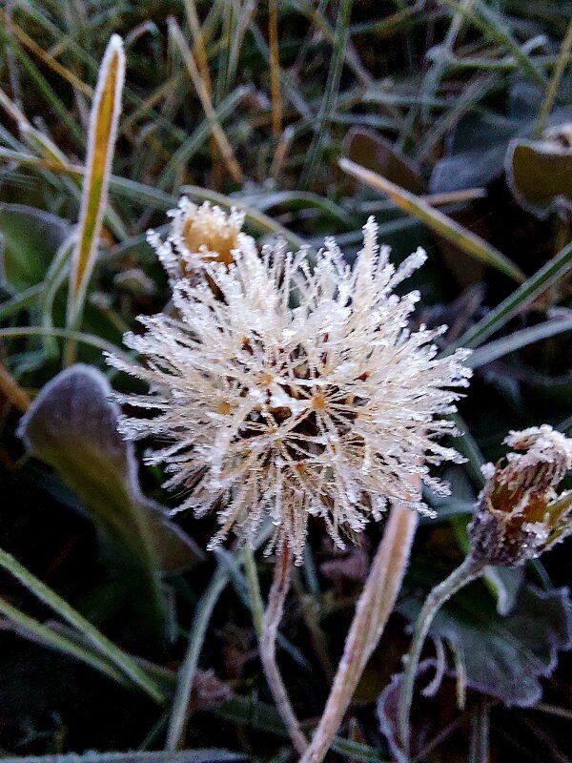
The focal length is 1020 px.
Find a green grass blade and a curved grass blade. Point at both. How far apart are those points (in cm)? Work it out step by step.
Green grass blade: pixel (436, 221), depth ≈ 15.4 cm
Curved grass blade: pixel (96, 175), depth ≈ 14.2 cm
Gap across the image ≈ 4.9 cm
Depth gap = 15.4 - 14.2 = 1.2 cm
Distance = √(gap across the image² + depth gap²) = √(4.9² + 1.2²) = 5.0 cm
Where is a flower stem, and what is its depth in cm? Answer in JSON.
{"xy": [272, 647], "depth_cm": 12.2}
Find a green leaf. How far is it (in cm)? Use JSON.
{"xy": [102, 467], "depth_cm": 13.3}
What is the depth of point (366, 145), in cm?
17.7
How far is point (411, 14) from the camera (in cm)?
20.1
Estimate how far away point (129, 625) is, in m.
0.149
